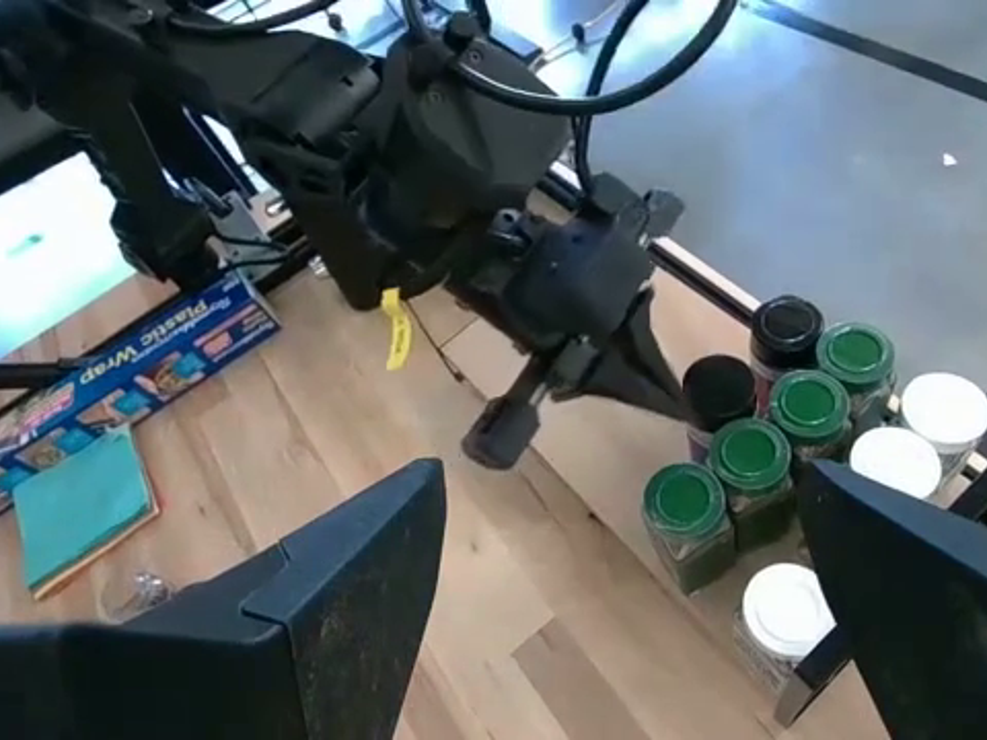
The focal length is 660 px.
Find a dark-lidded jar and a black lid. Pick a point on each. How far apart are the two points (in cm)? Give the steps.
Dark-lidded jar: at (809, 399), depth ≈ 38.3 cm
Black lid: at (718, 379), depth ≈ 40.7 cm
Difference in the image plane ≈ 4.8 cm
Depth difference = 40.7 - 38.3 = 2.4 cm
Distance = √(difference in the image plane² + depth difference²) = √(4.8² + 2.4²) = 5.4 cm
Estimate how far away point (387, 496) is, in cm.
8.8
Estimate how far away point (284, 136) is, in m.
0.306
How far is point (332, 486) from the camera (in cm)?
60.7
